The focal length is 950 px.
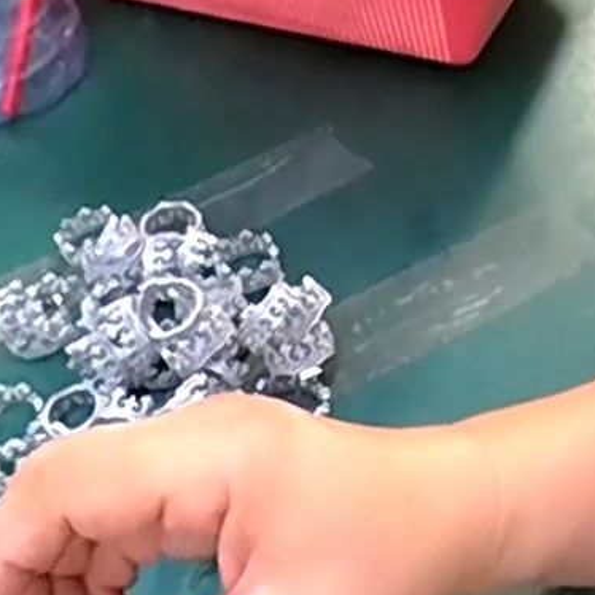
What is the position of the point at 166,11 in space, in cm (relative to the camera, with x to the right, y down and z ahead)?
(-7.5, -16.4, 55.3)

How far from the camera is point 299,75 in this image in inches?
20.05

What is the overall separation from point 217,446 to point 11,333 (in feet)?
0.647

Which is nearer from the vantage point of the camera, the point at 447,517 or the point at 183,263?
the point at 447,517

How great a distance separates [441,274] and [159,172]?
0.152m

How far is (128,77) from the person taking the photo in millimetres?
526

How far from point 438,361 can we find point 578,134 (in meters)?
0.143

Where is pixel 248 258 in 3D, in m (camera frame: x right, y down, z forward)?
(-0.020, -0.017, 0.419)

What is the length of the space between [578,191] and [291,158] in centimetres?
13.7

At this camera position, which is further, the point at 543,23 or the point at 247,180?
the point at 543,23

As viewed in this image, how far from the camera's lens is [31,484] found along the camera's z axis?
223 mm

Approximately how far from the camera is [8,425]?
0.387 m

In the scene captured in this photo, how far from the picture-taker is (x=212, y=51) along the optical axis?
53.2 cm

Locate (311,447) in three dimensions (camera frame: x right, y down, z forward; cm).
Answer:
(0.4, 3.5, 22.7)

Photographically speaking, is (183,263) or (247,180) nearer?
(183,263)

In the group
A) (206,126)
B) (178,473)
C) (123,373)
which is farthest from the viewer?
(206,126)

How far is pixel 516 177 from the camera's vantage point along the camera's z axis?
42.4 centimetres

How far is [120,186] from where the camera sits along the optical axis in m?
0.470

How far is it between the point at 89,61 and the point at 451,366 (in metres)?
0.287

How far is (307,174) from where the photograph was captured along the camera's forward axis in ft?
1.480

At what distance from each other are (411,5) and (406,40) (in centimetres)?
3.0

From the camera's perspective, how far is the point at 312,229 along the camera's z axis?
0.426 meters

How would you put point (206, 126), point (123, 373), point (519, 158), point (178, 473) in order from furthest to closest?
1. point (206, 126)
2. point (519, 158)
3. point (123, 373)
4. point (178, 473)
